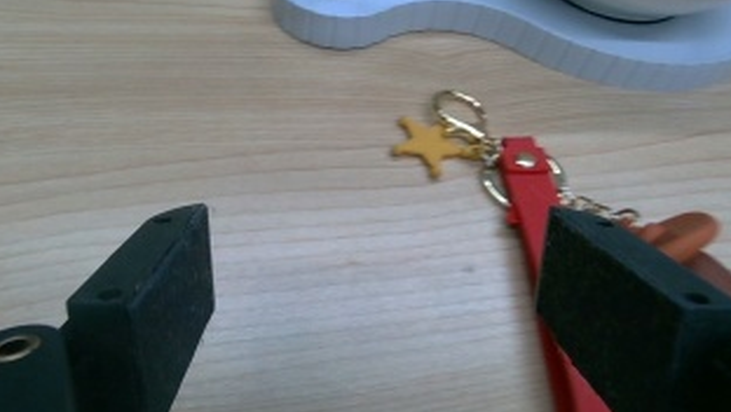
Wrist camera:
Please report the distance between the lens and the yellow star charm. (Unit: cm) Digits only. If something is missing from the image, reply "unknown".
19.5
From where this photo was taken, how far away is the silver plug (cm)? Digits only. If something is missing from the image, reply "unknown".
unknown
is pixel (607, 115) more distant from the lens than pixel (523, 328)
(Y/N)
Y
